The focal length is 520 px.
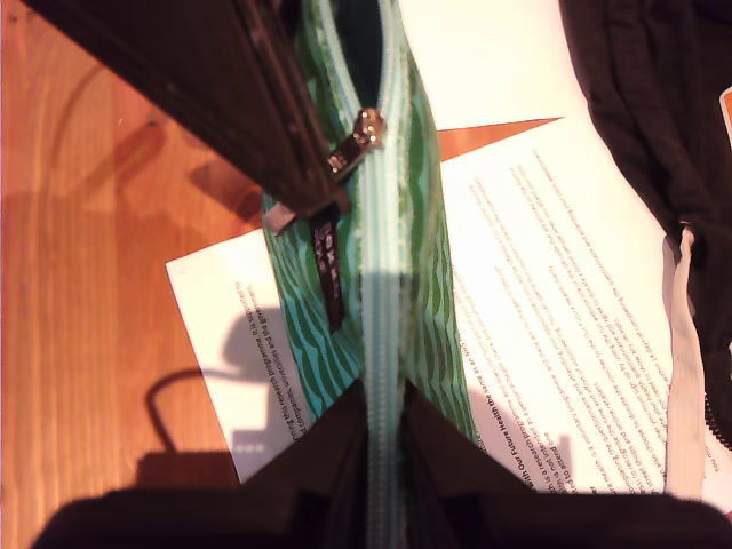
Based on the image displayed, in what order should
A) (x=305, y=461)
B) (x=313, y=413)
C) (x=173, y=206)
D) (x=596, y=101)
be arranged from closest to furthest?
(x=305, y=461)
(x=313, y=413)
(x=173, y=206)
(x=596, y=101)

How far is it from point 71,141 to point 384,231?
236 mm

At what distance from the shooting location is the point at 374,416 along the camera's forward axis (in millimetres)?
103

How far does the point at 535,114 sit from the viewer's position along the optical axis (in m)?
0.29

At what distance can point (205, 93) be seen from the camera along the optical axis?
10.2 cm

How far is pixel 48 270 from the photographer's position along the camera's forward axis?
0.25 meters

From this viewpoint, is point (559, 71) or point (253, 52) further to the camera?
point (559, 71)

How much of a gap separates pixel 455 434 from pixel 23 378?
0.719ft

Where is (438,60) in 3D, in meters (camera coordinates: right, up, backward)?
(0.037, 0.125, -0.299)

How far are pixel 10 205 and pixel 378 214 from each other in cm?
23.6

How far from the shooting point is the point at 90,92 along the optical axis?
0.28 meters

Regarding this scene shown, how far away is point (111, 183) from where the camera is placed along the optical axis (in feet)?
0.86

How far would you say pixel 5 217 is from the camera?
0.829 ft

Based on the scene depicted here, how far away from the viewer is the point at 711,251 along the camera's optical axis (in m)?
0.25

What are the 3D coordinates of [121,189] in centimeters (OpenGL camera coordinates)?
(-12.7, 4.4, -26.2)

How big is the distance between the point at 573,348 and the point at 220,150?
0.679 ft

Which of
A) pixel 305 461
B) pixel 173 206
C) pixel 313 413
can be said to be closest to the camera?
pixel 305 461

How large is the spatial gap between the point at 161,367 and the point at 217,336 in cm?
2.8

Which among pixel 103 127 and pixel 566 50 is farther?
pixel 566 50

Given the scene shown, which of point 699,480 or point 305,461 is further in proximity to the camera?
point 699,480

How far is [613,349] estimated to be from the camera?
256 millimetres

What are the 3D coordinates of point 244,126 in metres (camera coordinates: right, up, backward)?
(-0.026, 0.030, -0.104)
